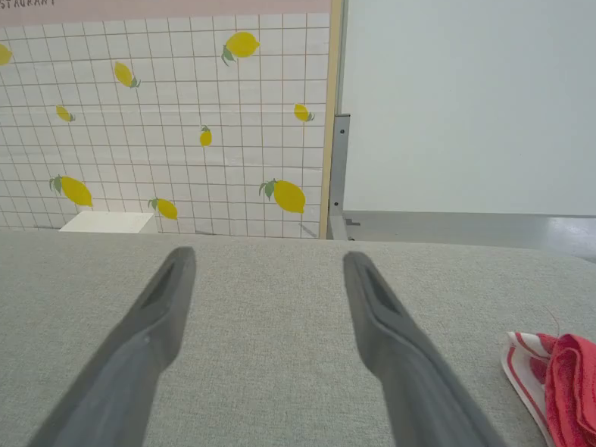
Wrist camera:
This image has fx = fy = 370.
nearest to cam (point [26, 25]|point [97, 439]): Point [97, 439]
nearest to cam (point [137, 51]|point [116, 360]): Point [116, 360]
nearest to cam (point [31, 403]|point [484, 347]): Point [31, 403]
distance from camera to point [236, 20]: 79.3 cm
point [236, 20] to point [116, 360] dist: 86.5 cm
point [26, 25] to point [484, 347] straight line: 106.7 cm
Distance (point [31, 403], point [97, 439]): 26.2 cm
